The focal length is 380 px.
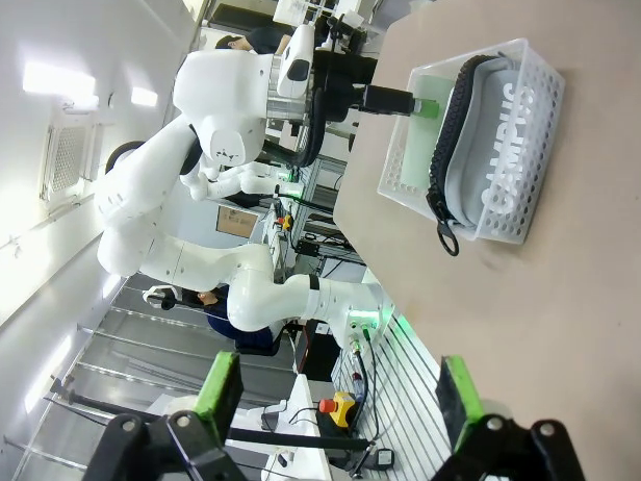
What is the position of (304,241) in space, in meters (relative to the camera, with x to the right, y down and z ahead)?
(-0.109, 0.003, 2.531)

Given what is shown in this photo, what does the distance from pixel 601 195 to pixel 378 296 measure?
73.7cm

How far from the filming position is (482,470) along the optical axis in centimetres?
7.3

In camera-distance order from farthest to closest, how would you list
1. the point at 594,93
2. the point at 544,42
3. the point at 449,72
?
the point at 449,72
the point at 544,42
the point at 594,93

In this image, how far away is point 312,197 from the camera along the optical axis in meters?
2.250

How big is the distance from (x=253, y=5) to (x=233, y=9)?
36.5 centimetres

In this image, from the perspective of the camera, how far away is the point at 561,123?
0.329 m

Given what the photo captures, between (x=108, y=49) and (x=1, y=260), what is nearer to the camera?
(x=1, y=260)

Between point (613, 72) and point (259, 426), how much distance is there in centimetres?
130.3

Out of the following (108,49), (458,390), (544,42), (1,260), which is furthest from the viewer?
(108,49)

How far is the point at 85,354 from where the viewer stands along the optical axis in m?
3.009

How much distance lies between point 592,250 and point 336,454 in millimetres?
861

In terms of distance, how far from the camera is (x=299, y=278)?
3.178ft

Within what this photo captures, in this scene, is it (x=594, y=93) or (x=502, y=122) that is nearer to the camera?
(x=594, y=93)

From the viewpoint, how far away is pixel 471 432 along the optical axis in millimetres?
92

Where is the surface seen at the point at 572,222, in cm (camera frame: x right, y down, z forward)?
(24.0, -1.8, 30.2)

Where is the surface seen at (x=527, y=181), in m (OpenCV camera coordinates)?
(0.214, -0.061, 0.347)

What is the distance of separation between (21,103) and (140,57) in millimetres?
1923

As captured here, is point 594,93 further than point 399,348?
No

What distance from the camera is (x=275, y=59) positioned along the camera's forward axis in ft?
1.410

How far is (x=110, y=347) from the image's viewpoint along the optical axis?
3212mm

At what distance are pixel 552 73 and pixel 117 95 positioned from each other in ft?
11.841

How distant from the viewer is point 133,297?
3796 millimetres
